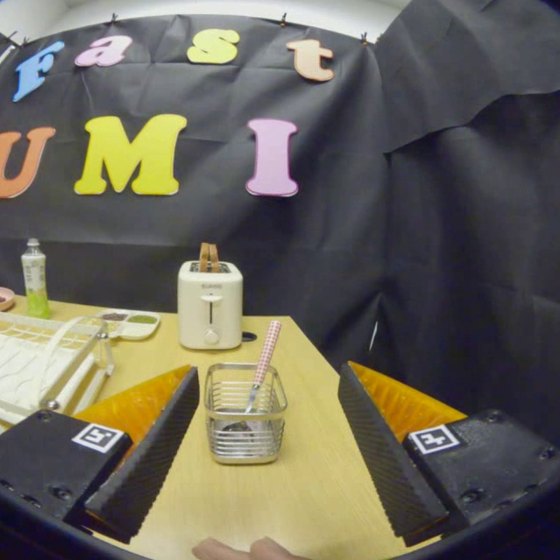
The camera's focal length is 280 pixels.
width (the white toaster):
120 mm.
depth of the white toaster:
503 mm.
